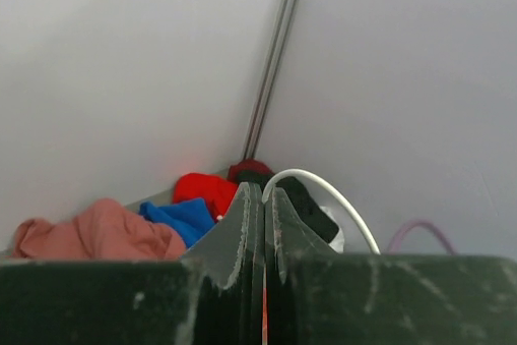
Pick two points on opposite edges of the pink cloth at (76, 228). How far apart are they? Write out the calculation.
Real span ~ 28.6 cm
Edges: (17, 228), (172, 228)
Span in the image = 172 - 17 = 155 px
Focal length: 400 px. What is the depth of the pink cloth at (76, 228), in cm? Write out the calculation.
Depth = focal length * real span / span in the image = 400 * 28.6 / 155 = 73.8 cm
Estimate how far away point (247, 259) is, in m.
0.08
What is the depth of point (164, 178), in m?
0.97
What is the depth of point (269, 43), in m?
0.97
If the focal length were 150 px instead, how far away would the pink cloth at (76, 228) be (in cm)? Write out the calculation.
Depth = focal length * real span / span in the image = 150 * 28.6 / 155 = 27.7 cm
